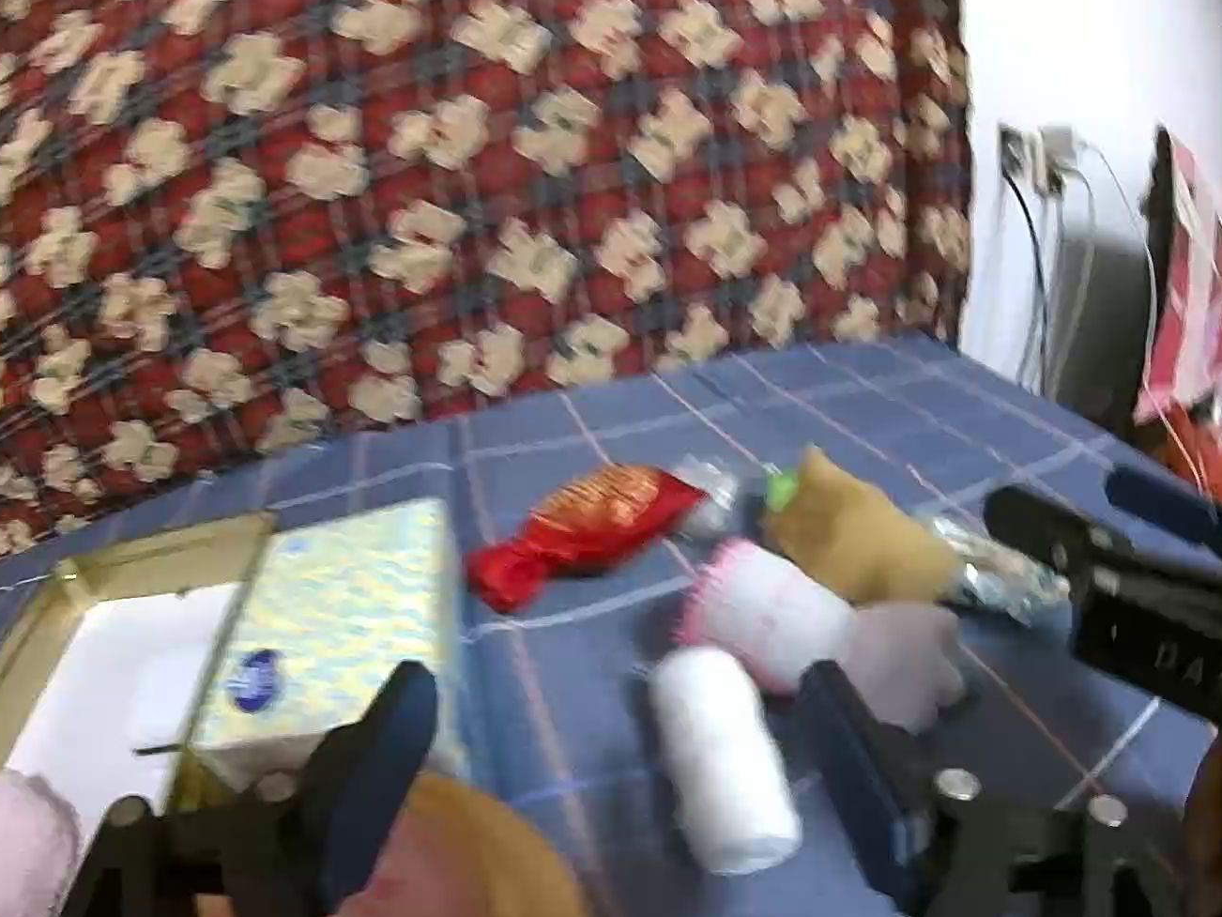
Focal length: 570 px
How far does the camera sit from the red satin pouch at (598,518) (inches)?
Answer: 10.8in.
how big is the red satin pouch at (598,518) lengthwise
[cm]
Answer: 11.0cm.
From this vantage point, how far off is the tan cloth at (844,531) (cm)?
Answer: 19.2cm.
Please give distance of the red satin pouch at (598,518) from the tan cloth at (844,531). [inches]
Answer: 4.8in.
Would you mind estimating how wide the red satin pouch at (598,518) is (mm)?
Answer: 47mm.
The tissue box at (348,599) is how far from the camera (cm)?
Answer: 19.9cm.
